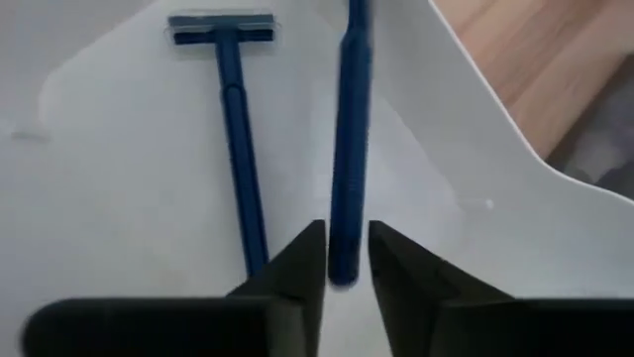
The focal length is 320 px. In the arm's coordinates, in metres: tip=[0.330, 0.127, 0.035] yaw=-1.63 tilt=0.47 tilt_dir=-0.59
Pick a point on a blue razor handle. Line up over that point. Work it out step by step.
Blue razor handle: pixel (347, 149)
Going straight down, the gripper lands at: (349, 237)
Offset right in the picture ≈ -0.005 m
Offset up in the picture ≈ 0.029 m
Picture right, in the arm's axes = (cos(yaw), sin(yaw)) = (cos(-1.63), sin(-1.63)) = (-0.059, -0.998)
Picture up, in the arm's axes = (-sin(yaw), cos(yaw)) = (0.998, -0.059)
Move = offset right × picture right + offset up × picture up = -0.005 × (-0.059, -0.998) + 0.029 × (0.998, -0.059) = (0.029, 0.003) m
New position = tip + move = (0.330, 0.127) + (0.029, 0.003) = (0.359, 0.130) m
Length of the move = √(0.029² + 0.003²) = 0.029 m
Lined up before moving (within 0.02 m)? 0.029 ≥ 0.02, so no
